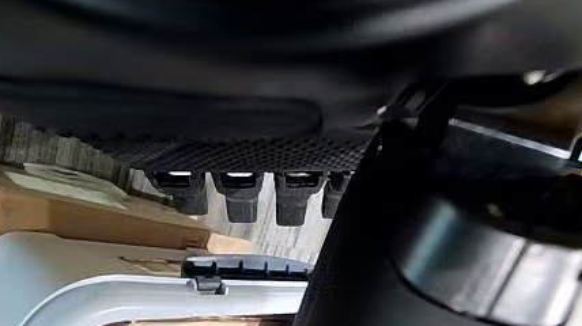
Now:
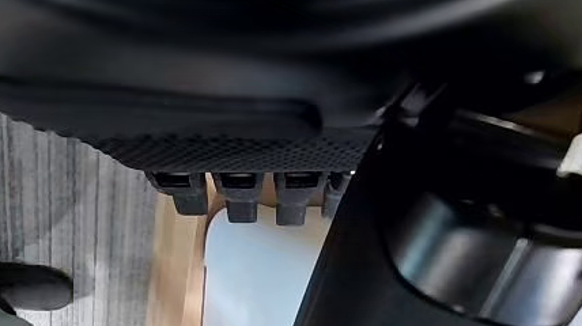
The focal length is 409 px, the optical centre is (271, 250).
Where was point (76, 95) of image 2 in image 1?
on the gripper
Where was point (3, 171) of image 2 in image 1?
out of view
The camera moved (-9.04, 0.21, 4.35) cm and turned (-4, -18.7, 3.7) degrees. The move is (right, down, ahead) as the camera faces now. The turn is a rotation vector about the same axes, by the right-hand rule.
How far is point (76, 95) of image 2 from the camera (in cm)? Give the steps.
In image 1: it moves with the camera, so can't triangulate
Depth ~ 5.5 cm
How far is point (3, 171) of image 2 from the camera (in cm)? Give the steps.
In image 1: out of view, so can't triangulate
Depth ~ 53.7 cm
